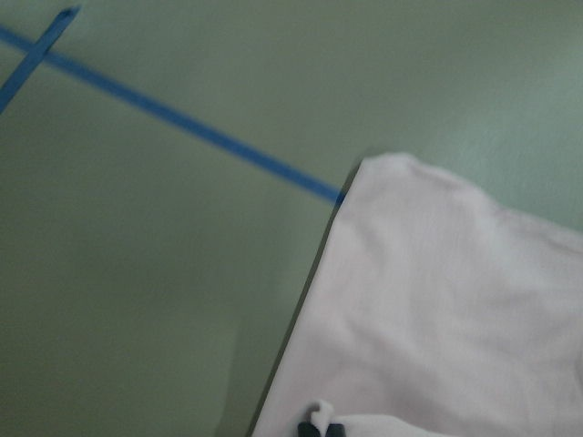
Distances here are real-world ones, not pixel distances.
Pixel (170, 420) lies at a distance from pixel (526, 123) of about 31.3 cm.
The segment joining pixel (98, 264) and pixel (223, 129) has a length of 11.4 cm.
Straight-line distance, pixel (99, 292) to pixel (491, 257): 24.8 cm.
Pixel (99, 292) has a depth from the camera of 24.6 cm.
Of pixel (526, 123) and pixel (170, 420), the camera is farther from pixel (526, 123).
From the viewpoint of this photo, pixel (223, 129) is 28.0 cm away.
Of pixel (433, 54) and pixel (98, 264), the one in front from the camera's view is pixel (98, 264).
